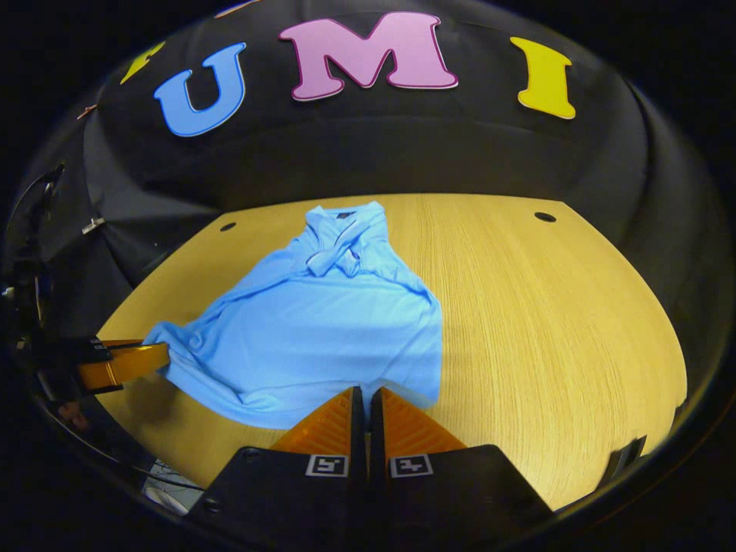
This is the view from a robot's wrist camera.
What is the true 3D distance from pixel [472, 119] to pixel [291, 123]?
The distance from pixel [472, 119] to pixel [291, 123] is 41.6 centimeters.
What is the true 3D distance from pixel [182, 302] to pixel [247, 262]?
The distance from pixel [182, 302] to pixel [247, 262] is 15.3 centimeters.
What is the true 3D distance from pixel [437, 238] to pixel [465, 111]?
The distance from pixel [437, 238] to pixel [465, 111] is 35.6 centimeters.
With pixel [182, 302] as zero, what's the depth of pixel [247, 262]?
The depth of pixel [247, 262] minus the depth of pixel [182, 302] comes out to 7.8 centimeters.
